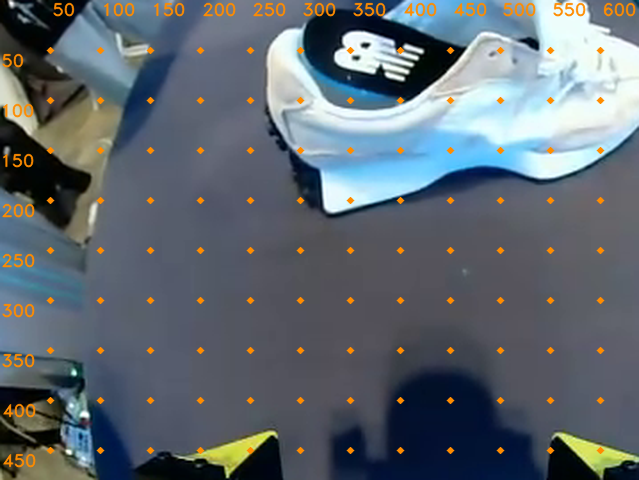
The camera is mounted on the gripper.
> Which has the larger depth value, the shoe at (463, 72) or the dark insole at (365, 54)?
The dark insole.
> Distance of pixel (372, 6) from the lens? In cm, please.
Roughly 34.9 centimetres.
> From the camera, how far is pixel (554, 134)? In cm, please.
Roughly 19.6 centimetres.
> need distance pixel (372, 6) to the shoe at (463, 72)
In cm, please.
Roughly 25.2 centimetres.
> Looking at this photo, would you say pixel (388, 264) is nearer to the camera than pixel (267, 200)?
Yes.
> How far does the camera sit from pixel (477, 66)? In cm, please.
Roughly 16.1 centimetres.
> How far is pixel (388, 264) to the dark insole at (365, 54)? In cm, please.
Roughly 13.5 centimetres.
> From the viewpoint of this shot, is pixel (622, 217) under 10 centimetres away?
No.
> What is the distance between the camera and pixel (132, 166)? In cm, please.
Roughly 37.1 centimetres.
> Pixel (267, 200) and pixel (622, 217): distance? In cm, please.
Roughly 26.7 centimetres.
